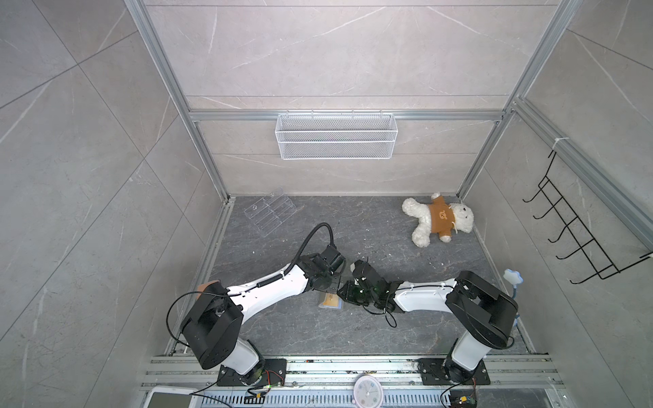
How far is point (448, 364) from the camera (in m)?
0.673
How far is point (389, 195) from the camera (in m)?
1.239
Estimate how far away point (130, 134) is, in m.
0.686
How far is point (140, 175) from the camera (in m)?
0.726
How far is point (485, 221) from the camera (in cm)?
110.3
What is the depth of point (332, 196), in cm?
123.6
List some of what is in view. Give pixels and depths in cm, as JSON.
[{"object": "white wire mesh basket", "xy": [295, 140], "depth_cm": 89.8}, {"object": "white teddy bear brown sweater", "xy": [439, 217], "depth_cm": 104.3}, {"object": "clear acrylic organizer", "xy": [267, 214], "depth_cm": 110.2}, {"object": "aluminium frame post", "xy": [185, 109], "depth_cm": 90.1}]
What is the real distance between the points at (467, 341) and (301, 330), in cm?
49.8
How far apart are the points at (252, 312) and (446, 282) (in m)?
0.412
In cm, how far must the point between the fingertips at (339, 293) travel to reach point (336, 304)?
3.9
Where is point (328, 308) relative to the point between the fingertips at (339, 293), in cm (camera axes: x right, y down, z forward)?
-3.9, 4.9, -1.7
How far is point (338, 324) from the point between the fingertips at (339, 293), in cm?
10.3
